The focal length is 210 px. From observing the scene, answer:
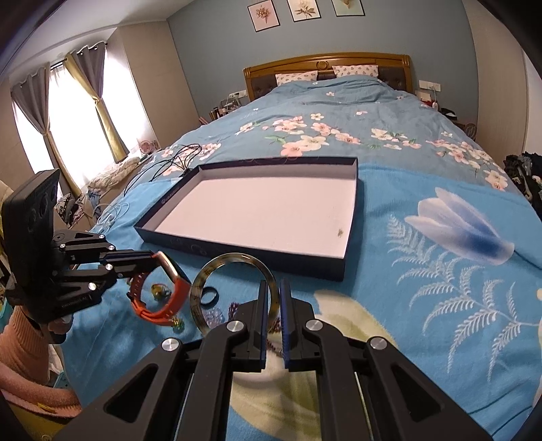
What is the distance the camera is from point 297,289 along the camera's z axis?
0.580 feet

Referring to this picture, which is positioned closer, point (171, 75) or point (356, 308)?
point (356, 308)

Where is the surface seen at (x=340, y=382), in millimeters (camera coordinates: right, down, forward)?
(21, 45, 50)

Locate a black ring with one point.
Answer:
(209, 296)

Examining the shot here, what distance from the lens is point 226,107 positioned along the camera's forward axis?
2.220m

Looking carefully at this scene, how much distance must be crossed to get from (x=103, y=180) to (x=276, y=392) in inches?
93.93

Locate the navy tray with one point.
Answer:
(237, 243)

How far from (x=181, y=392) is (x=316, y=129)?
31.52 inches

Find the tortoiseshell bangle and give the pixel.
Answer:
(217,271)

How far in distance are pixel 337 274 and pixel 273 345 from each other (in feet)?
0.254

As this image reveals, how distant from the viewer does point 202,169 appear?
388mm

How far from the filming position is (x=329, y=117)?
31.58 inches

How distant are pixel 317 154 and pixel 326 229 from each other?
0.348 metres

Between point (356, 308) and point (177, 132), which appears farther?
point (177, 132)

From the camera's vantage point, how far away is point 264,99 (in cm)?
153.4

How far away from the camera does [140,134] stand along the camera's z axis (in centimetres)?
207.2

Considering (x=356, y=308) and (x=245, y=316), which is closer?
(x=245, y=316)

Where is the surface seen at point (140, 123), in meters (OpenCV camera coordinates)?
(-1.645, -1.386, 1.944)

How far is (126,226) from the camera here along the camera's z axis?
33.6cm

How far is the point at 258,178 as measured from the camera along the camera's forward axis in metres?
0.340
